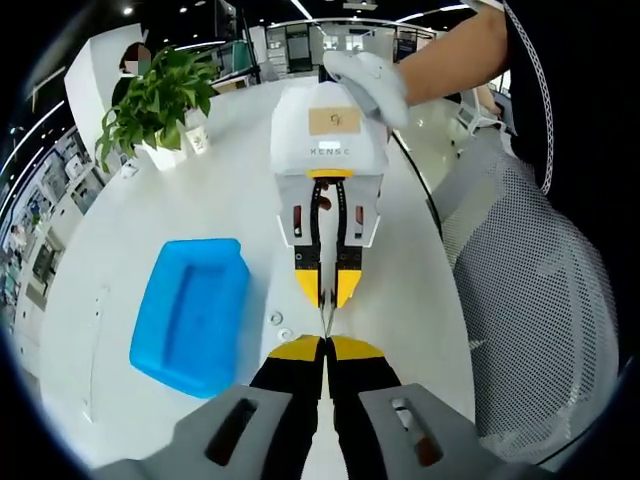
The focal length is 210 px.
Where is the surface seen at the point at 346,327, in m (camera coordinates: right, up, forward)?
(0.023, -0.089, 0.203)

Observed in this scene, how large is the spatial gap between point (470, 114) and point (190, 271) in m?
2.397

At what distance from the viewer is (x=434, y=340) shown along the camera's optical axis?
0.601ft

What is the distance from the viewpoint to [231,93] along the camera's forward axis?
1138 millimetres

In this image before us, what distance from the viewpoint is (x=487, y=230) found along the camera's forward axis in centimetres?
22.4

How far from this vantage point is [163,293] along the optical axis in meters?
0.204

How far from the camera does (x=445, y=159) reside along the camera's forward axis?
1724 mm

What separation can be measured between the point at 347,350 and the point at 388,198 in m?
0.269

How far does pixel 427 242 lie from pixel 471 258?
0.073m

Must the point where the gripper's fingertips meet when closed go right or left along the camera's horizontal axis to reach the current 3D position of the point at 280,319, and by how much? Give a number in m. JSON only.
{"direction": "left", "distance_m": 0.050}

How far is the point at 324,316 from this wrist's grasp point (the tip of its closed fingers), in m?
0.099

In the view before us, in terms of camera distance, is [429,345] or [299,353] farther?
[429,345]

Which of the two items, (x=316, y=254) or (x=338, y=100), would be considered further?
(x=316, y=254)

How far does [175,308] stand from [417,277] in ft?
1.014

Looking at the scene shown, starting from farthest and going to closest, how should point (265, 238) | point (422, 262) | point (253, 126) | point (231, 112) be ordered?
point (231, 112)
point (253, 126)
point (265, 238)
point (422, 262)

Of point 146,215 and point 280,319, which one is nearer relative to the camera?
point 280,319

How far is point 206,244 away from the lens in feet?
0.715

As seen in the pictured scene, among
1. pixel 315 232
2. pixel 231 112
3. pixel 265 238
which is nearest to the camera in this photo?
pixel 315 232

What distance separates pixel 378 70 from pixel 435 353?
0.788 ft

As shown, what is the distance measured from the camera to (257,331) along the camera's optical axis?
0.205m

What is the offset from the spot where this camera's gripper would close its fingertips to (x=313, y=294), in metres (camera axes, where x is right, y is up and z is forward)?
(-0.013, 0.010, 0.073)

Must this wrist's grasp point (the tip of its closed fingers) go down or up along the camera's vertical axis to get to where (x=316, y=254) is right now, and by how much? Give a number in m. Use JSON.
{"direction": "up", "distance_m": 0.047}

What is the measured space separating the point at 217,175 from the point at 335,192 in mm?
266

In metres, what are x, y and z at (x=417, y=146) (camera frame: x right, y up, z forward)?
(0.974, 0.984, 1.884)

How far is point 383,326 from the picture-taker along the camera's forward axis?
20.1 cm

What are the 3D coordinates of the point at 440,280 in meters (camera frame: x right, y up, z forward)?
(0.142, -0.048, 0.225)

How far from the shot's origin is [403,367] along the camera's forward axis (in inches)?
6.74
